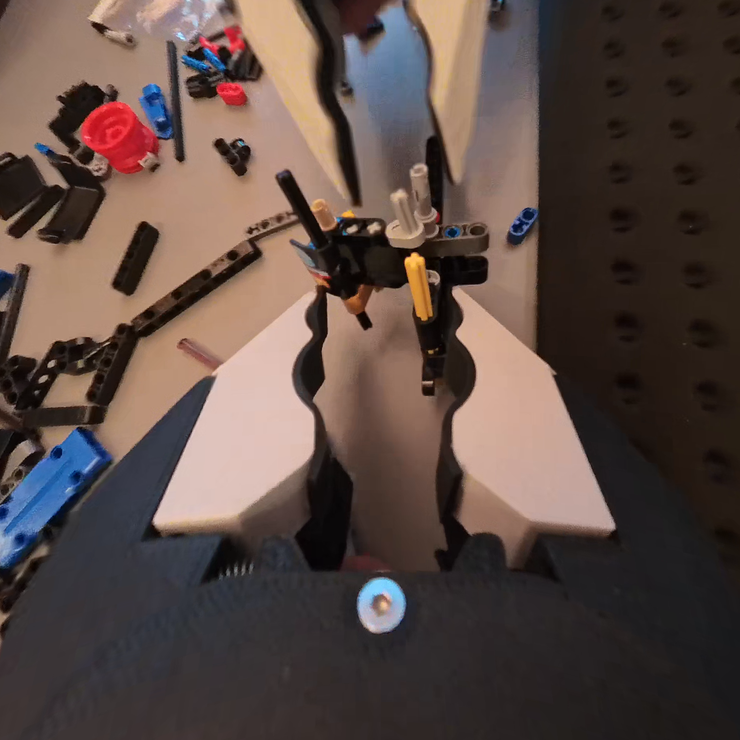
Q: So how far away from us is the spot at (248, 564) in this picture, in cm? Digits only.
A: 7.1
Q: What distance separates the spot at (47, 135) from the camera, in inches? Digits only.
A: 9.5
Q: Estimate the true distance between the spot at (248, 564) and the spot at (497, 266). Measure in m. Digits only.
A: 0.147
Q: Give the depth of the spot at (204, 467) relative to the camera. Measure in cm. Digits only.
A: 7.4
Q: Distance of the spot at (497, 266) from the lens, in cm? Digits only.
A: 16.8
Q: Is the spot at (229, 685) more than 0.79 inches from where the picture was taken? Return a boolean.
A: true
